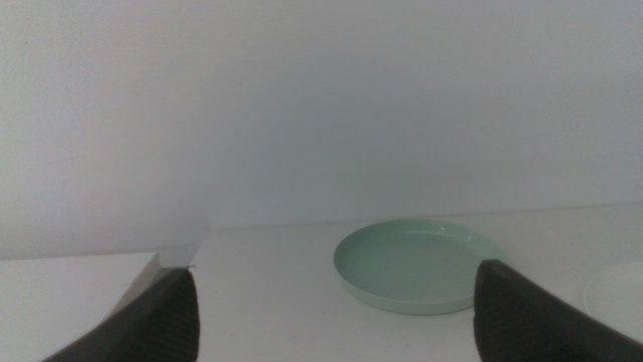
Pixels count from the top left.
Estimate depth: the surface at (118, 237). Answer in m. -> 0.674 m
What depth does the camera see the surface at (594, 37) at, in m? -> 0.565 m
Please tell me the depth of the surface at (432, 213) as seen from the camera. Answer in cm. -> 65.1 cm
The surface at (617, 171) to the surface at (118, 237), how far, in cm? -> 71.3 cm
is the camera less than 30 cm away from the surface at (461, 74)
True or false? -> false
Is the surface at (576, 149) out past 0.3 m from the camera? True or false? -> true
